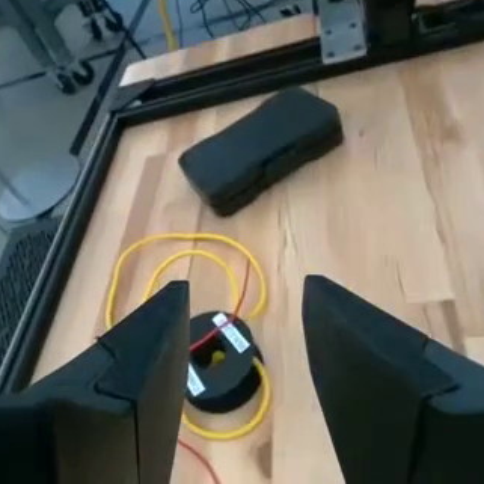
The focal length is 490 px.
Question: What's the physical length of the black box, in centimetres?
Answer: 16.0 cm.

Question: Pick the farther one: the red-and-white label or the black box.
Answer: The black box.

